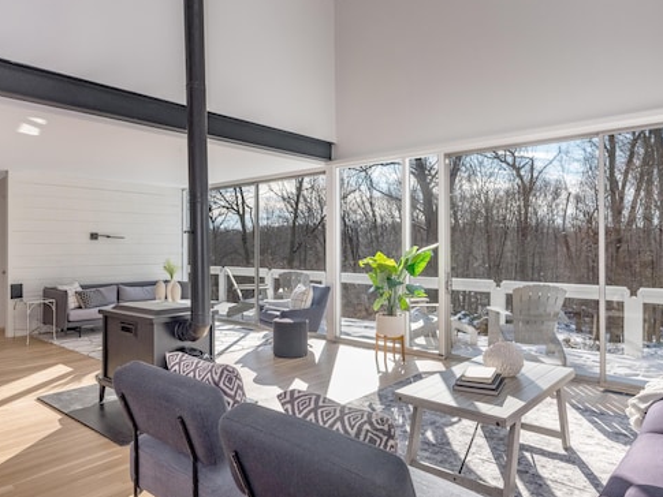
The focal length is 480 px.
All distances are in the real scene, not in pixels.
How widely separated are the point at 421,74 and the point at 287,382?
12.7 feet

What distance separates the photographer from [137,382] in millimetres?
2039

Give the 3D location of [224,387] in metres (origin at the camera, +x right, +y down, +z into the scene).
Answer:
(-0.48, 0.62, 2.11)

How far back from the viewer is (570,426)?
370cm

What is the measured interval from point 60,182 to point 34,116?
152 inches

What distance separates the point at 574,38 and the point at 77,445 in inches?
216

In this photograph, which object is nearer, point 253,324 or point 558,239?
point 558,239

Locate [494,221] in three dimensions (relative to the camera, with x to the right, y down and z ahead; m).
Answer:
(1.78, -0.30, 5.44)

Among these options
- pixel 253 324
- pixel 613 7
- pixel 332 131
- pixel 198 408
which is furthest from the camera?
pixel 253 324

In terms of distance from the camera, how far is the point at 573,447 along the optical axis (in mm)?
3316

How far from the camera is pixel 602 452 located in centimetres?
325

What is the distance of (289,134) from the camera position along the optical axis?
5940mm

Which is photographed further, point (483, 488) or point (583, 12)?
point (583, 12)

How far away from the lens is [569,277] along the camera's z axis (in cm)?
492

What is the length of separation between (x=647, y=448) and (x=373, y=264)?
3.63 m

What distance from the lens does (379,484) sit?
1.22 m

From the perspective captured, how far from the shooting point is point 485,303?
18.0ft

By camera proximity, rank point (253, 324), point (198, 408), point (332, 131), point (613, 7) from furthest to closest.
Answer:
point (253, 324) > point (332, 131) > point (613, 7) > point (198, 408)

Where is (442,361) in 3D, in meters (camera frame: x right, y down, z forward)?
(1.27, 1.30, 5.67)

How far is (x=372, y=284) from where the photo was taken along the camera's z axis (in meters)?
6.33

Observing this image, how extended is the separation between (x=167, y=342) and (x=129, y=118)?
6.61 ft

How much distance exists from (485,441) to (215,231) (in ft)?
23.1

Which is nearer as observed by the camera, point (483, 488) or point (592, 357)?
point (483, 488)
